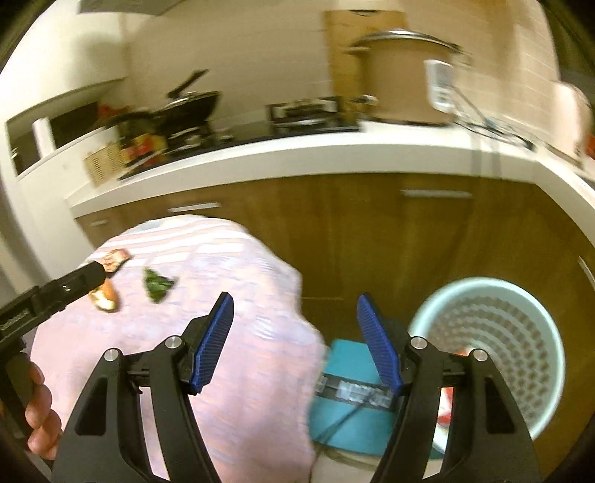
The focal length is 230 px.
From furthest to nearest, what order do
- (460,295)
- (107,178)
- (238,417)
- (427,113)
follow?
1. (107,178)
2. (427,113)
3. (460,295)
4. (238,417)

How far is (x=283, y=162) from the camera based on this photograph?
37.0cm

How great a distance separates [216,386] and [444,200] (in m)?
0.452

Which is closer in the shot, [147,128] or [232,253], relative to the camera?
[232,253]

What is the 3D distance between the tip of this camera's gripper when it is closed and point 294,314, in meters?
0.137

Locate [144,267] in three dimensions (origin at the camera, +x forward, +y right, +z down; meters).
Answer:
(0.339, -0.270, 0.045)

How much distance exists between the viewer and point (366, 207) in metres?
0.407

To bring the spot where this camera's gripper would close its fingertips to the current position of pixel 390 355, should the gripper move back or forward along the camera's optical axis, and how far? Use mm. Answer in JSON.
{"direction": "back", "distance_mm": 58}

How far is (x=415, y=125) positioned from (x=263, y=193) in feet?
1.225

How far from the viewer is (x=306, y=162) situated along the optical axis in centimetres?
36.3

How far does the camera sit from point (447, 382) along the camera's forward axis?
0.060 metres

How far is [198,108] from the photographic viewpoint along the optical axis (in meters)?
0.575

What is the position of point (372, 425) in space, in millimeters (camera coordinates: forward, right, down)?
(329, 150, 366)

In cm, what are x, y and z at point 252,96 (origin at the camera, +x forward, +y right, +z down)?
(79.8, -18.5, -60.3)

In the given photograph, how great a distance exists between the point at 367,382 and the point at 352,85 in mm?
910

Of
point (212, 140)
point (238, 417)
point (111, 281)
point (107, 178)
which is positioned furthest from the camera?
point (107, 178)

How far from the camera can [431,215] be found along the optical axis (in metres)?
0.387

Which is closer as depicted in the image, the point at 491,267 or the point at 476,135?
the point at 476,135

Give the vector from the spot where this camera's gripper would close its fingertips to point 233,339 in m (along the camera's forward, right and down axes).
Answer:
(0.091, -0.068, 0.067)

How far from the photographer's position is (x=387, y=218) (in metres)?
0.412

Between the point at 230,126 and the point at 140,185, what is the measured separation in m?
0.587

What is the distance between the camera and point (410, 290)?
0.517m

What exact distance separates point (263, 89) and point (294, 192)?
0.652 meters

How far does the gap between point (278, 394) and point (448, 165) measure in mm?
403

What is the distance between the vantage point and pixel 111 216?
21.54 inches

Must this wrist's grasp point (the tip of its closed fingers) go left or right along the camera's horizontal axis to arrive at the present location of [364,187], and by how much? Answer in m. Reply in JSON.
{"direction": "right", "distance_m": 0.116}

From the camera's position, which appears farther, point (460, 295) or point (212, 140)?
point (212, 140)
